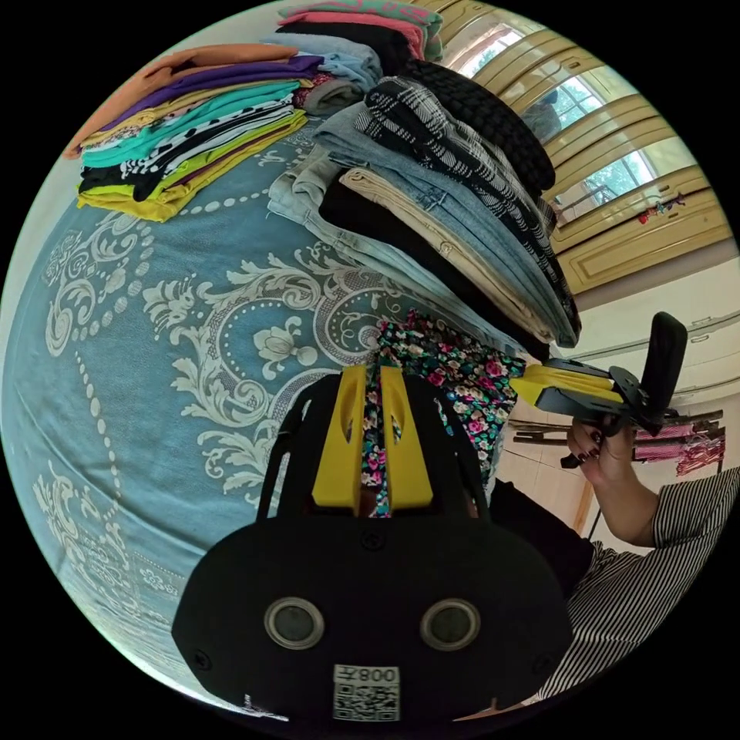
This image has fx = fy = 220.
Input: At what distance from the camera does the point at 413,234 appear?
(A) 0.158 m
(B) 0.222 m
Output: (B) 0.222 m
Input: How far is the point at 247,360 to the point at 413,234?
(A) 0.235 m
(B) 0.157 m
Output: (A) 0.235 m
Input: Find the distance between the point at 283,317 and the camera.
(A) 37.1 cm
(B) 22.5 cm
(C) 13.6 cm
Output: (B) 22.5 cm
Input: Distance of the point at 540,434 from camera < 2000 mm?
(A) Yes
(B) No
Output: (A) Yes
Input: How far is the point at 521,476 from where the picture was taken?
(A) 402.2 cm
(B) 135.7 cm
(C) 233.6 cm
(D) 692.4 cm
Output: (B) 135.7 cm
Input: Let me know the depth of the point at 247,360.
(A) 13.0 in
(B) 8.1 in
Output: (B) 8.1 in
